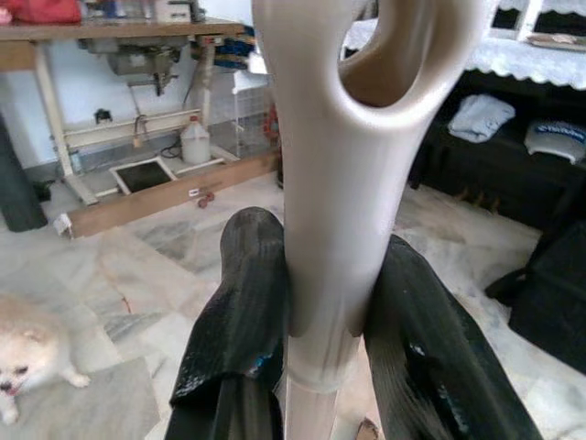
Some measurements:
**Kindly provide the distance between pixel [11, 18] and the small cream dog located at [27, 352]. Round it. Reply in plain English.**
1.08 metres or so.

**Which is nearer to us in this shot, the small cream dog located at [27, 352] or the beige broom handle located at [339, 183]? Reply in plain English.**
The beige broom handle is closest.

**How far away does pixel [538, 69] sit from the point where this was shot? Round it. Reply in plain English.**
1.23 metres, roughly.

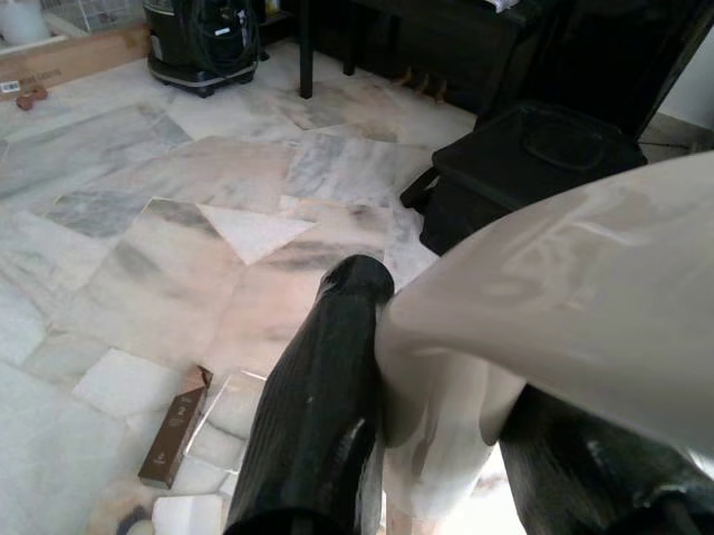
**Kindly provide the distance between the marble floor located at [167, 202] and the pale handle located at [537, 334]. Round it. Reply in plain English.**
1.21 metres or so.

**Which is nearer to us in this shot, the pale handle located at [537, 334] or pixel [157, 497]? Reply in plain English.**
The pale handle located at [537, 334] is closest.

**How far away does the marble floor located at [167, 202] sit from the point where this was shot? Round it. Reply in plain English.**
1.16 metres, roughly.

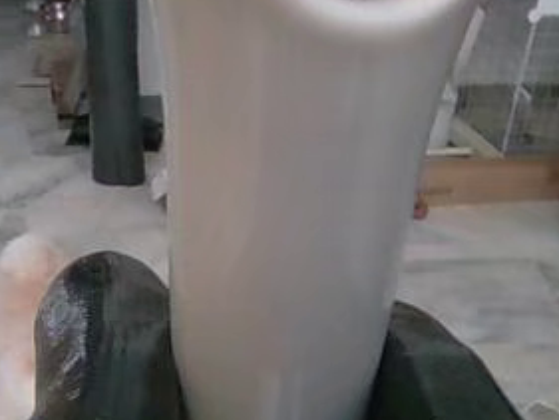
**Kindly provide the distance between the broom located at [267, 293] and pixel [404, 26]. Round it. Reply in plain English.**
0.02 metres or so.

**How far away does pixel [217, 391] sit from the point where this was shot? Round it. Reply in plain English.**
0.07 metres, roughly.

